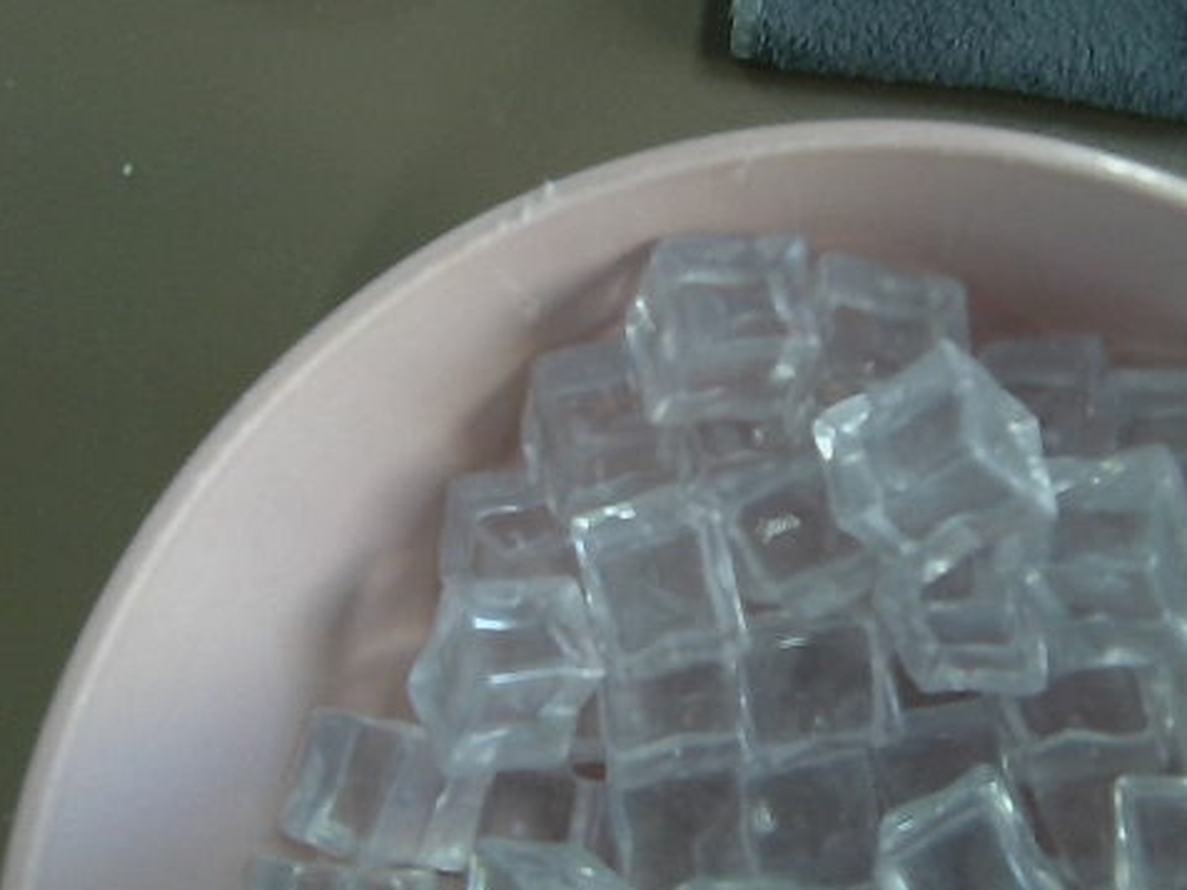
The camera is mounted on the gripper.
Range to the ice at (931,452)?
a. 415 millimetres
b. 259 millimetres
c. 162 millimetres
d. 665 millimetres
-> c.
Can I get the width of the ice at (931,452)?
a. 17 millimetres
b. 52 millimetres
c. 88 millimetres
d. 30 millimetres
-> d.
